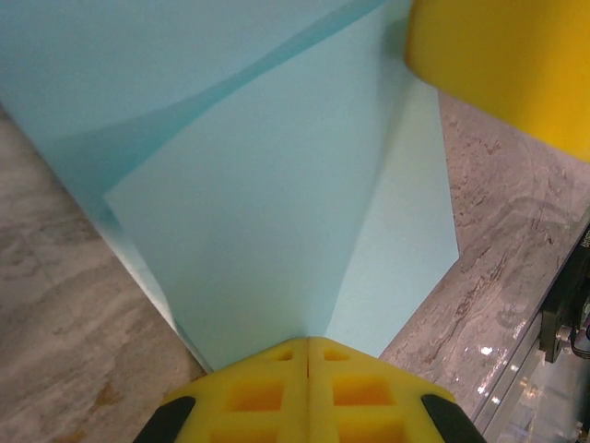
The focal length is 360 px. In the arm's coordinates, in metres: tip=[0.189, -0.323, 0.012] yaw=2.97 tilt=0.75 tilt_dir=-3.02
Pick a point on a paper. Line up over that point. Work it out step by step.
Paper: at (267, 212)
Where the gripper would land: (301, 355)
Offset right in the picture ≈ -0.010 m
Offset up in the picture ≈ 0.039 m
Picture right, in the arm's axes = (cos(yaw), sin(yaw)) = (cos(2.97), sin(2.97)) = (-0.985, 0.171)
Picture up, in the arm's axes = (-sin(yaw), cos(yaw)) = (-0.171, -0.985)
Move = offset right × picture right + offset up × picture up = -0.010 × (-0.985, 0.171) + 0.039 × (-0.171, -0.985) = (0.003, -0.040) m
New position = tip + move = (0.189, -0.323) + (0.003, -0.040) = (0.192, -0.363) m
Length of the move = √(0.003² + (-0.040)²) = 0.040 m
Lined up before moving (within 0.02 m)? 0.040 ≥ 0.02, so no
